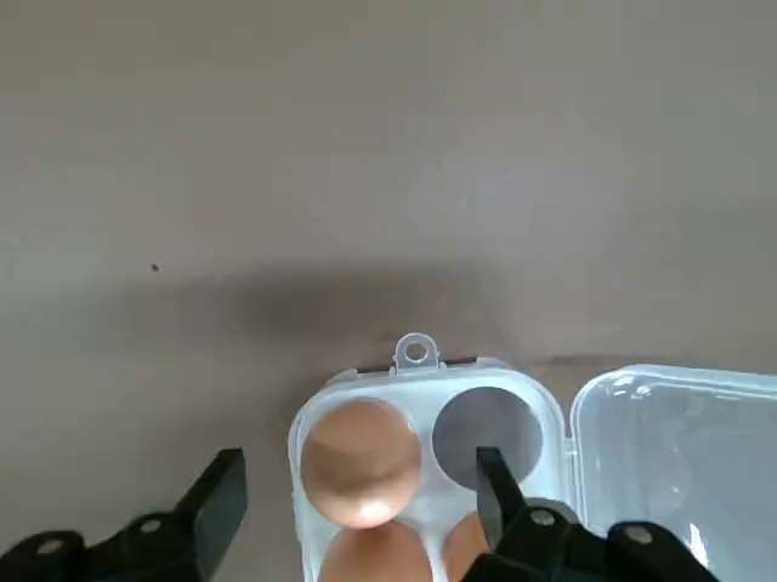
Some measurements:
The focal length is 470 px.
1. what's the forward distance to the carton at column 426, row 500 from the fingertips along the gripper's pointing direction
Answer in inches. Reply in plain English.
Looking down the gripper's axis, the fingertips are behind the carton at column 426, row 500 by 0.9 in.
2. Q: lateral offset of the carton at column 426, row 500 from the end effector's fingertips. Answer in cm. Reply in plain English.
The side offset from the fingertips to the carton at column 426, row 500 works out to 2.3 cm right.
